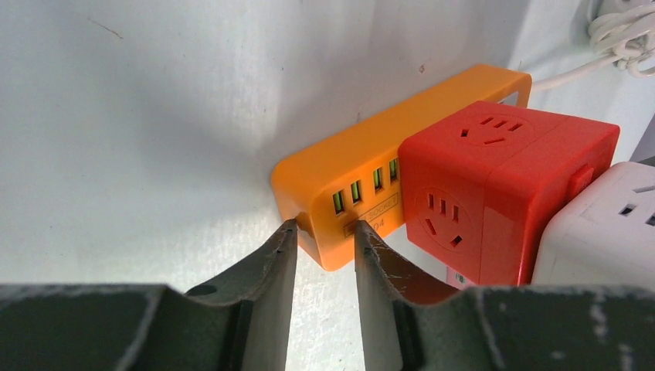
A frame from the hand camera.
To come at the red cube adapter at <501, 162> from its side facing the gripper, should you approach it from its left or right, in the camera's view?
Answer:
left
Which word wrongly describes where the orange power strip at <335, 182> is relative to the red cube adapter at <501, 162>, left or right?
Answer:
right
